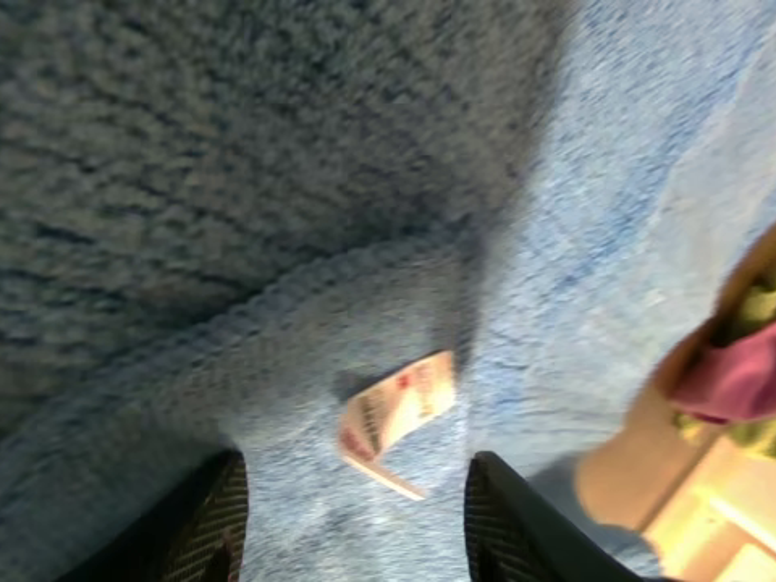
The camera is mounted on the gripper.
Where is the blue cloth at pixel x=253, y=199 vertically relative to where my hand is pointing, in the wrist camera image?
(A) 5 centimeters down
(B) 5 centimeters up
B
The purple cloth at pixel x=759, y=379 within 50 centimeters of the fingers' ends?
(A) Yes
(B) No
A
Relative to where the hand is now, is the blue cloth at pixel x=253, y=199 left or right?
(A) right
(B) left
B
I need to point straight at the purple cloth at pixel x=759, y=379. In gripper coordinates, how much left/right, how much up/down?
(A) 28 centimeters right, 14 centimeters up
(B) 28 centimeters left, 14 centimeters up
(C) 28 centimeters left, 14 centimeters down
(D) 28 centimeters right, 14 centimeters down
D
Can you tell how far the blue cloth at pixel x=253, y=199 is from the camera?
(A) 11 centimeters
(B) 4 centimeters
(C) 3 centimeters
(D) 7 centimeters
D
